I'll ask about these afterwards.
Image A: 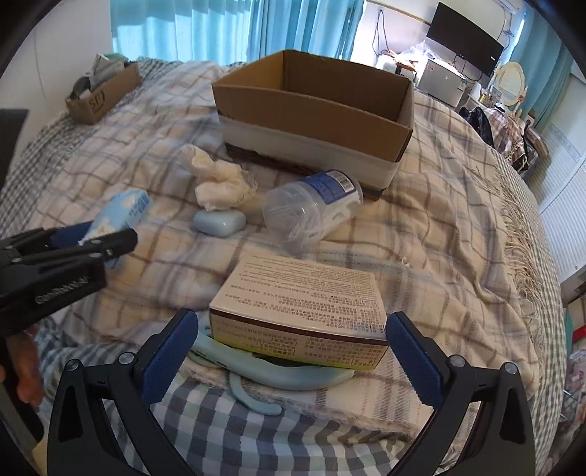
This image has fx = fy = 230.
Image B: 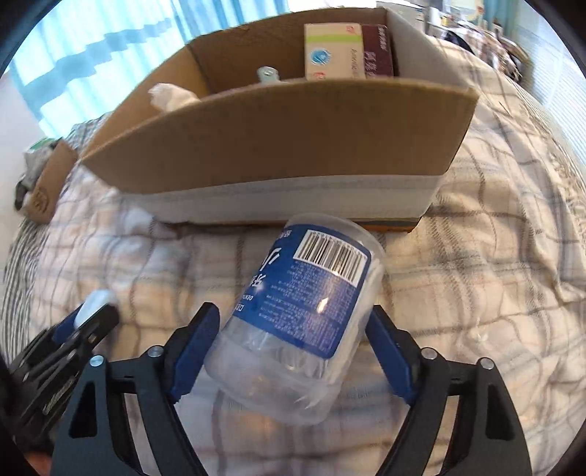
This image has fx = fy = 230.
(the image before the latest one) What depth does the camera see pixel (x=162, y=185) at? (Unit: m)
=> 0.25
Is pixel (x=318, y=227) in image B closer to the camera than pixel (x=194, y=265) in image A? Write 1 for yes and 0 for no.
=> 1
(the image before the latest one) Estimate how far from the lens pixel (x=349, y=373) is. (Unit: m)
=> 0.12
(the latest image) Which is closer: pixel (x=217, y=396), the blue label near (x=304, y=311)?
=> blue label near (x=304, y=311)
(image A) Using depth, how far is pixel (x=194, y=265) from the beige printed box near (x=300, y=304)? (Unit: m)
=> 0.11
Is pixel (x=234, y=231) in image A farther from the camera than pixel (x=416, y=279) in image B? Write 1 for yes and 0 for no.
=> 1
